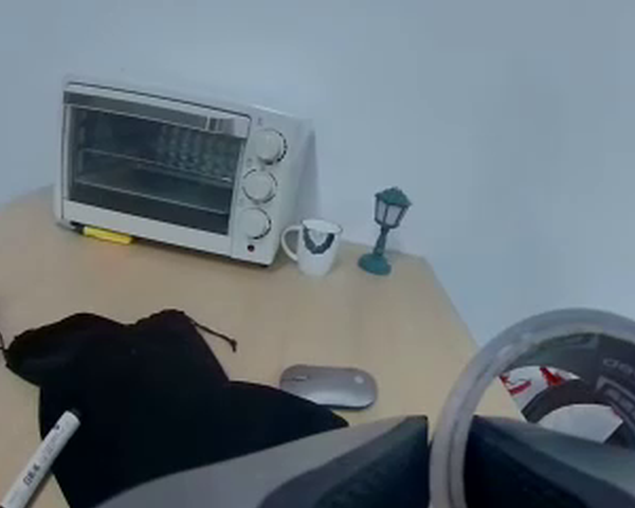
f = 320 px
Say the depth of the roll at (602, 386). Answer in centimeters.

Close to 8.3cm.

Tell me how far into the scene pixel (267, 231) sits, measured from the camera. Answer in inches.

About 21.7in from the camera.

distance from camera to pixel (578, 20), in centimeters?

Roughly 55.2cm.

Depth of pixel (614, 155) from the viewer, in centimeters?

Somewhere near 67.4cm.

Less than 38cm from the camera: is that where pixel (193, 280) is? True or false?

false

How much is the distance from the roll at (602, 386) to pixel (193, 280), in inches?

Close to 21.2in.

